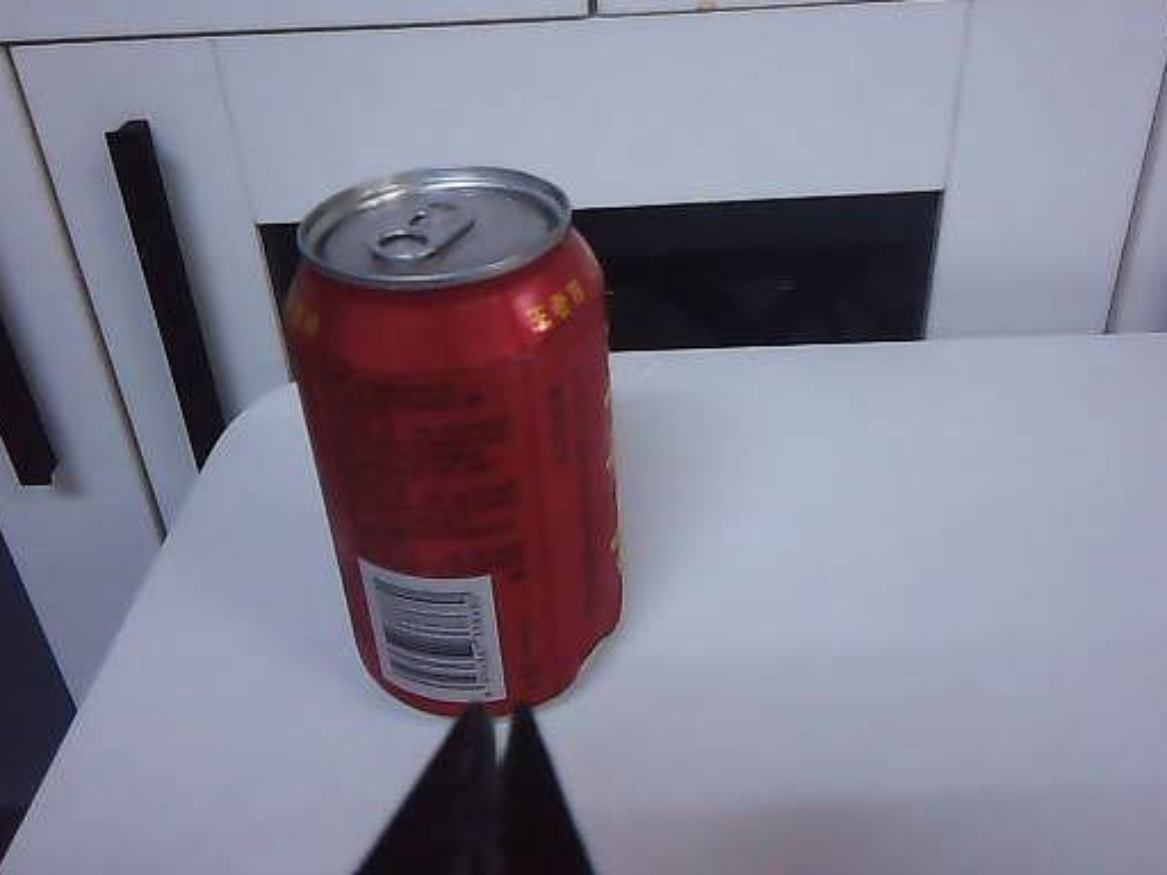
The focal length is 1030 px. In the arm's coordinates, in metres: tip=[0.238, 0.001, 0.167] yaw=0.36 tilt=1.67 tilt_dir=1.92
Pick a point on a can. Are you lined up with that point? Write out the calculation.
Can: at (456, 431)
Going straight down, the gripper lands: below the picture
Gap right in the picture: about -0.019 m
Gap up in the picture: about 0.095 m
Picture right, in the arm's axes = (cos(yaw), sin(yaw)) = (cos(0.36), sin(0.36)) = (0.936, 0.352)
Picture up, in the arm's axes = (-sin(yaw), cos(yaw)) = (-0.352, 0.936)
Move = gap right * picture right + gap up * picture up = -0.019 * (0.936, 0.352) + 0.095 * (-0.352, 0.936) = (-0.051, 0.082) m
New position = tip + move = (0.238, 0.001) + (-0.051, 0.082) = (0.187, 0.083) m
Length of the move = sqrt((-0.051)^2 + 0.082^2) = 0.097 m
Lined up (within 0.02 m)? 0.097 >= 0.02, so no
